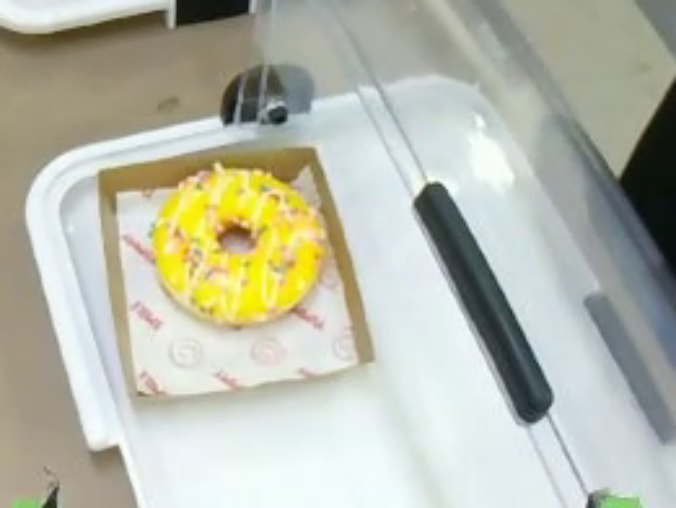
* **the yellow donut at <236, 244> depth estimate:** 51.6 centimetres.
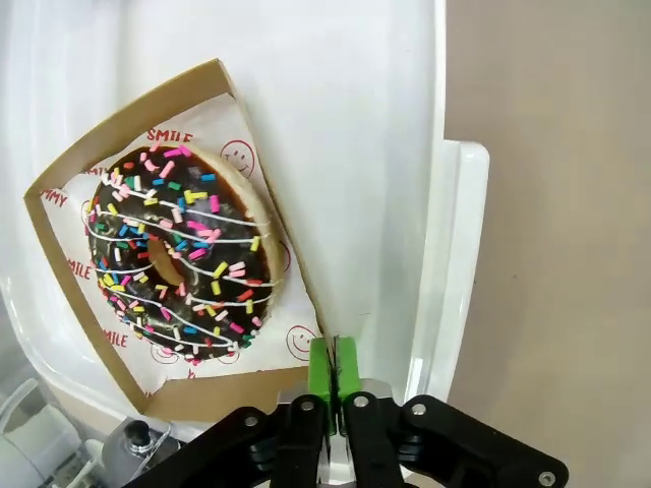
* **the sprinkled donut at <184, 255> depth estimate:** 12.6 centimetres.
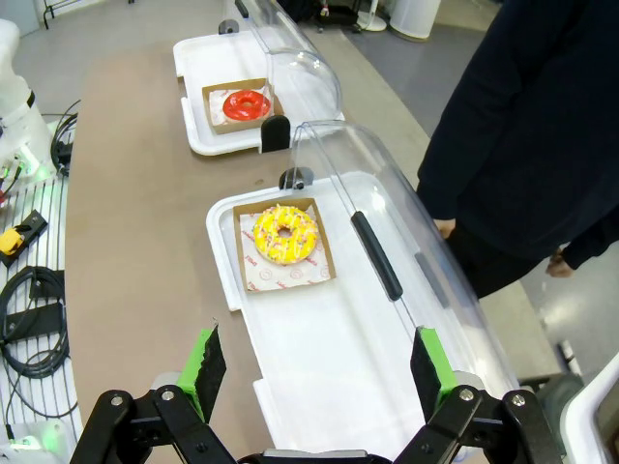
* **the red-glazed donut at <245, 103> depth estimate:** 64.7 centimetres.
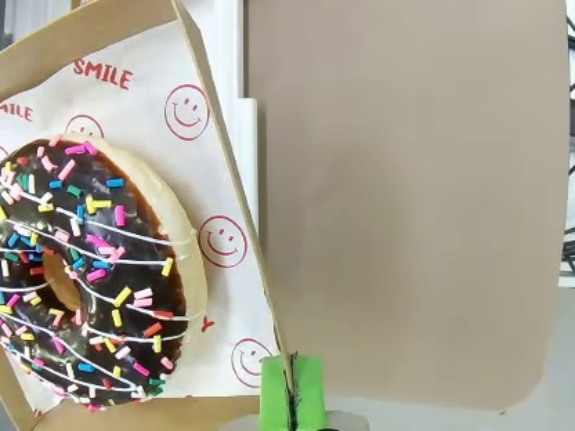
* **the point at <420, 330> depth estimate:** 40.3 centimetres.
